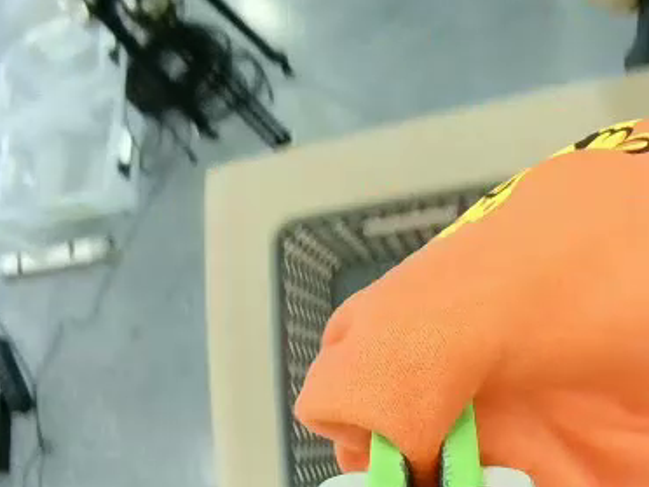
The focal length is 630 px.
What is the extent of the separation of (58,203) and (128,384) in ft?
1.879

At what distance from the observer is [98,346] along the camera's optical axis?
1.752 m

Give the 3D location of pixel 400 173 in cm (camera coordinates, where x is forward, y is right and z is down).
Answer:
(63.2, 7.6, -7.0)

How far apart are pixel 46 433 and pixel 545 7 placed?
74.57 inches

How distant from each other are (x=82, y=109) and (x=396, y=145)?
63.32 inches

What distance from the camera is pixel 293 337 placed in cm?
51.4

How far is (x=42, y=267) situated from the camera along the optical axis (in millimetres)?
1899

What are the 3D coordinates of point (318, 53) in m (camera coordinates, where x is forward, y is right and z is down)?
(1.777, -0.024, -0.547)

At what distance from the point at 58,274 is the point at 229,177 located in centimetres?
140.1

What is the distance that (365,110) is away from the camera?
166.5cm

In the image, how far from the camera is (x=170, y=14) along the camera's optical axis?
46.05 inches

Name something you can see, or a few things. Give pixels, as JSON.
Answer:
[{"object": "orange cloth", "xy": [574, 302]}]

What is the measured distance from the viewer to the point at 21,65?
210.5 centimetres

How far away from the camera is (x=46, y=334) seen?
1841 mm

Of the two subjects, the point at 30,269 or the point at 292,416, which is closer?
the point at 292,416

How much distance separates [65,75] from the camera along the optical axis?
205.8cm

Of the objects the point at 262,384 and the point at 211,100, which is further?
the point at 211,100
